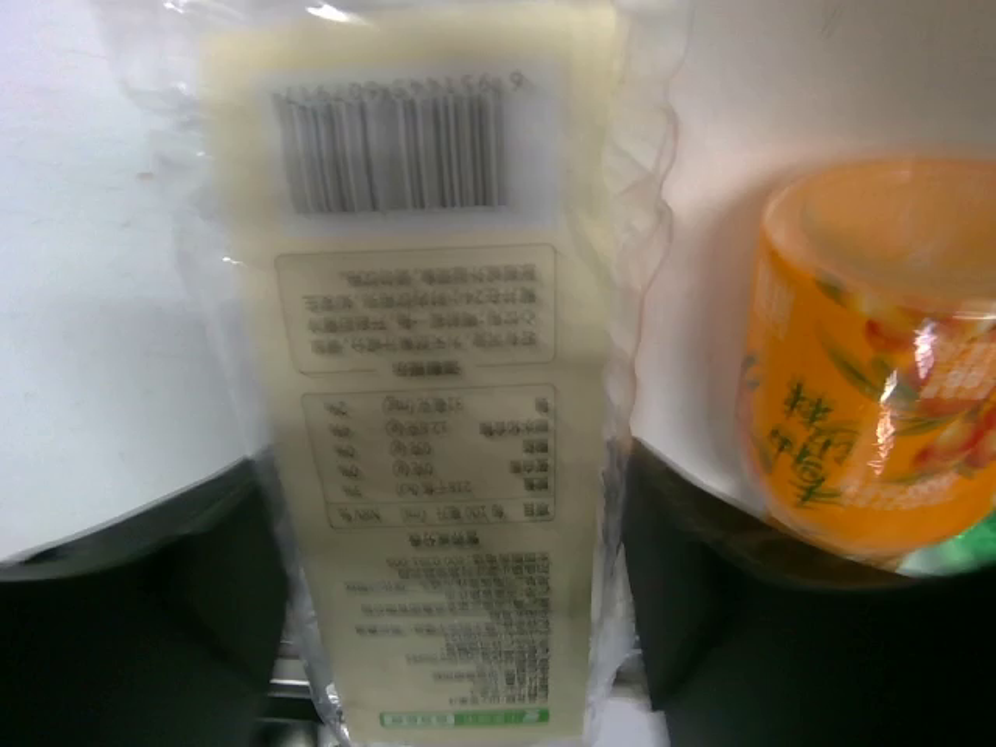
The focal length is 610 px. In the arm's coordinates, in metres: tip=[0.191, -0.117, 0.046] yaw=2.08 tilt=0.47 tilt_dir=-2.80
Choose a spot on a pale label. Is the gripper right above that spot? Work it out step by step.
Pale label: at (434, 391)
Where the gripper would land: (464, 448)
Offset right in the image ≈ -0.005 m
Offset up in the image ≈ 0.027 m
Image right, in the arm's axes = (cos(yaw), sin(yaw)) = (cos(2.08), sin(2.08)) = (-0.487, 0.873)
Image up, in the arm's axes = (-sin(yaw), cos(yaw)) = (-0.873, -0.487)
Move = offset right × image right + offset up × image up = -0.005 × (-0.487, 0.873) + 0.027 × (-0.873, -0.487) = (-0.021, -0.018) m
New position = tip + move = (0.191, -0.117) + (-0.021, -0.018) = (0.170, -0.135) m
Distance to move = √((-0.021)² + (-0.018)²) = 0.028 m
Lined up (within 0.02 m)? 0.028 ≥ 0.02, so no
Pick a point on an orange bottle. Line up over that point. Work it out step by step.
Orange bottle: at (872, 374)
Where the gripper would land: (464, 448)
Offset right in the image ≈ 0.080 m
Offset up in the image ≈ 0.029 m
Image right, in the arm's axes = (cos(yaw), sin(yaw)) = (cos(2.08), sin(2.08)) = (-0.487, 0.873)
Image up, in the arm's axes = (-sin(yaw), cos(yaw)) = (-0.873, -0.487)
Move = offset right × image right + offset up × image up = 0.080 × (-0.487, 0.873) + 0.029 × (-0.873, -0.487) = (-0.064, 0.056) m
New position = tip + move = (0.191, -0.117) + (-0.064, 0.056) = (0.127, -0.061) m
Distance to move = √((-0.064)² + 0.056²) = 0.085 m
Lined up before moving (within 0.02 m)? 0.085 ≥ 0.02, so no
